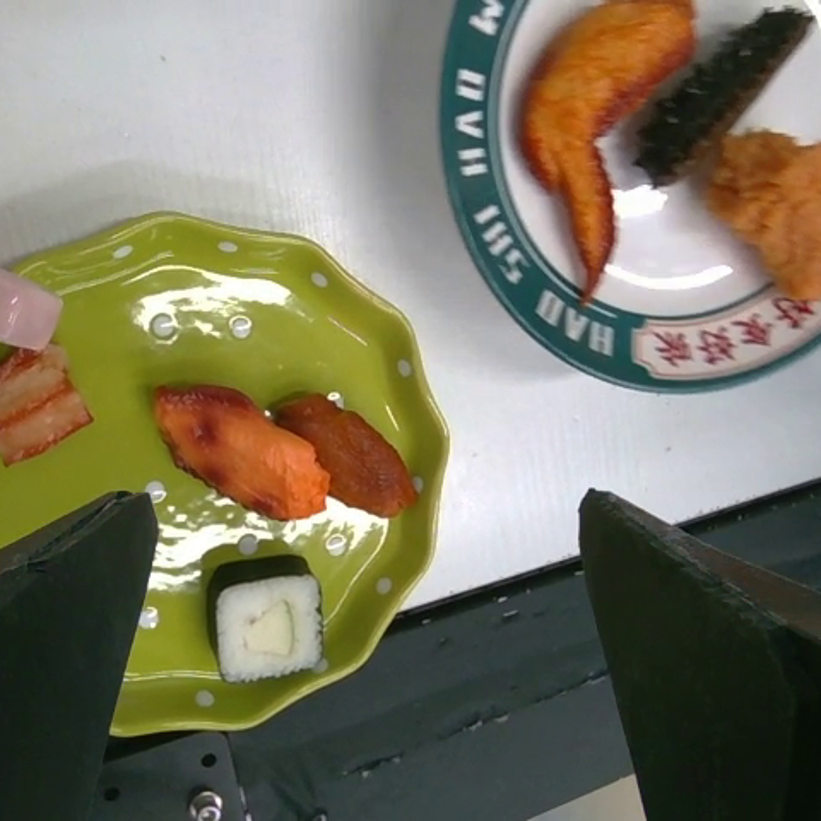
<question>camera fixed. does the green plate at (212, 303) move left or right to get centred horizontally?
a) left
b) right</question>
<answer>b</answer>
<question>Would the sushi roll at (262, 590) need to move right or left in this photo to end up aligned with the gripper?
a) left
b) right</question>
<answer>b</answer>
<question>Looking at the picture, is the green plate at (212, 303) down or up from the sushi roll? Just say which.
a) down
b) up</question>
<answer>b</answer>
